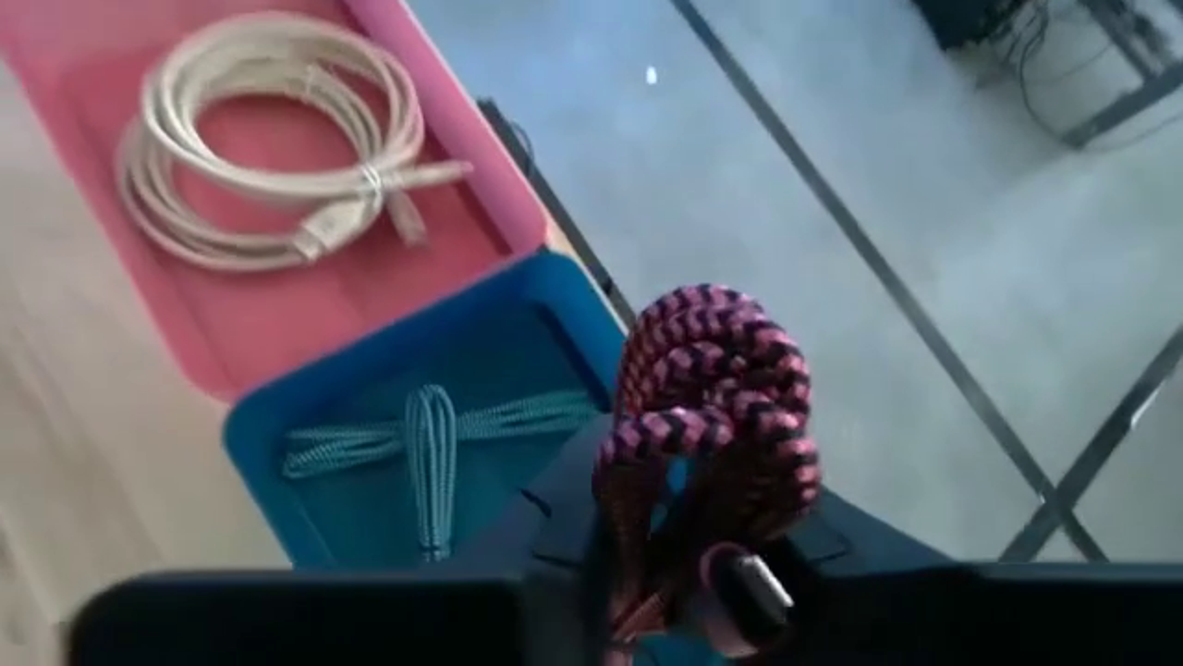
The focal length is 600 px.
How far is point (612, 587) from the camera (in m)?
0.086
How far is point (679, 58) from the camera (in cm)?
177.6
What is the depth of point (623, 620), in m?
0.089
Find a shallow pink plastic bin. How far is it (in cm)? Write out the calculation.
Position in the image: (248, 324)
Opposite edges: (101, 220), (426, 36)
Apparent size = √((426 − 101)² + (220 − 36)²) = 373 px
Real size ≈ 20.4 cm
Distance from the camera = focal length × real size / apparent size = 600 × 20.4 / 373 = 32.8 cm
